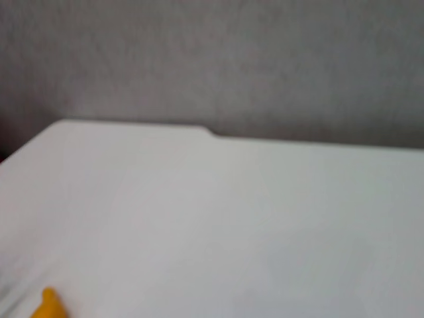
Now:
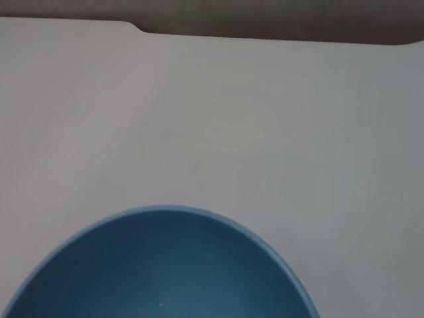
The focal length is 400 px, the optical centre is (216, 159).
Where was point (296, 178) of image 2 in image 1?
[362, 282]
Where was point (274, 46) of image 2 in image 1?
[335, 151]
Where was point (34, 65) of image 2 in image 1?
[125, 167]
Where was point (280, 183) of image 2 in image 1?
[347, 287]
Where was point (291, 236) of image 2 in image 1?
out of view
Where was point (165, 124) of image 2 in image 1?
[237, 224]
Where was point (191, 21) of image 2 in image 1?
[258, 128]
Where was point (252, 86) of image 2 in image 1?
[315, 189]
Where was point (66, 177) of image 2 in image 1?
[150, 271]
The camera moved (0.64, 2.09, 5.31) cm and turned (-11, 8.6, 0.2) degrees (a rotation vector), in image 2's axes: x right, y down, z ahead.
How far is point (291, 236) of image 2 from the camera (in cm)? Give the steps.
Match in image 1: out of view, so can't triangulate
Estimated depth ≈ 31.6 cm
